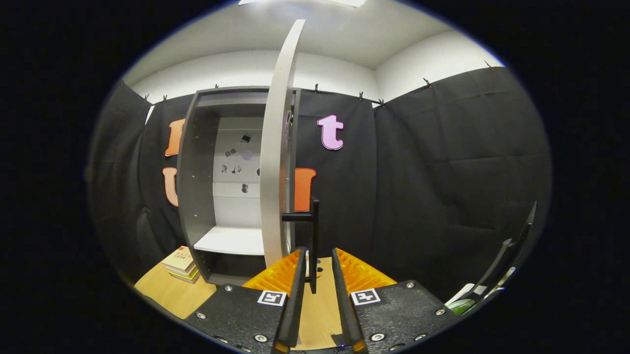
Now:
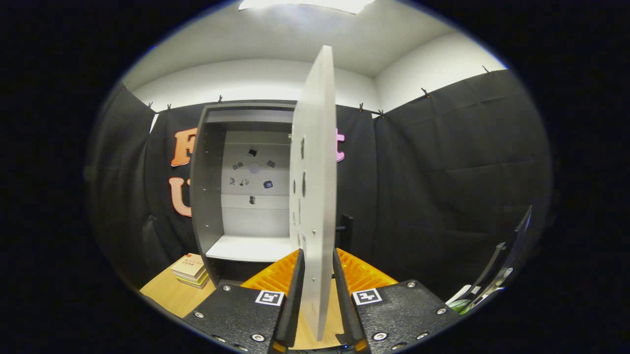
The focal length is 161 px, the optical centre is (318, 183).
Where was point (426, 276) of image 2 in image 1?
[428, 274]
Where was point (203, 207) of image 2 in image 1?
[191, 196]
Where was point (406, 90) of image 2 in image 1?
[408, 81]
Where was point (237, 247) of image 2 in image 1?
[227, 238]
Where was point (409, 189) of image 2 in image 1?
[411, 179]
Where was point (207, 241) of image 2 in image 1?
[195, 232]
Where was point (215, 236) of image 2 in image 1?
[205, 227]
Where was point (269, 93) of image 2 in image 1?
[267, 82]
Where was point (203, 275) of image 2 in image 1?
[194, 269]
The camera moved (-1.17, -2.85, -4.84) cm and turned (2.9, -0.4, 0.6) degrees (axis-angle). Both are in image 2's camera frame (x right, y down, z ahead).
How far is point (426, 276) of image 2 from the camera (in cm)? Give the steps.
Same point in image 1: (428, 274)
Lens distortion: too large to triangulate
Depth by eye ~ 69.0 cm
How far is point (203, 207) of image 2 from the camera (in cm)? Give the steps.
Same point in image 1: (191, 196)
Lens distortion: too large to triangulate
Depth by eye ~ 48.3 cm
